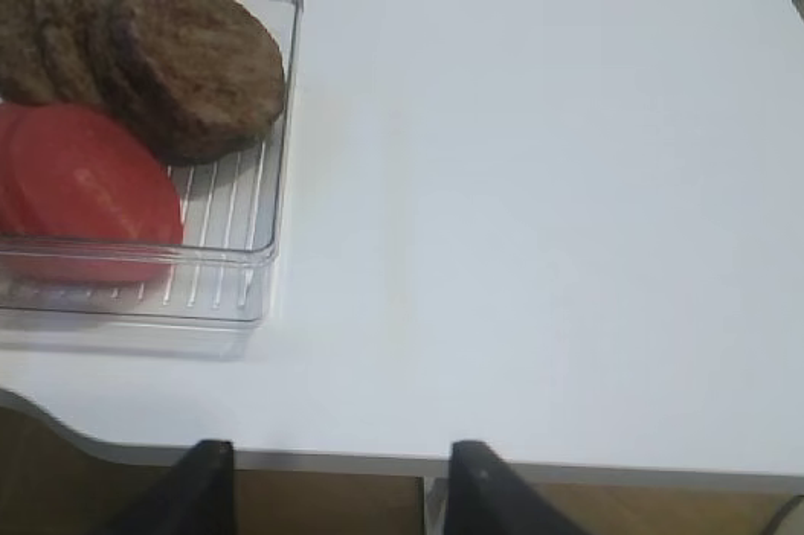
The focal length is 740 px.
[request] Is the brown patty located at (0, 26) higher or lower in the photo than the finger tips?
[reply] Higher
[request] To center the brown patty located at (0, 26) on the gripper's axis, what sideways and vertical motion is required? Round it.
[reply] Left by 6 in / up by 3 in
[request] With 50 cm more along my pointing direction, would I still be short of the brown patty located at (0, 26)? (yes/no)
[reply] No
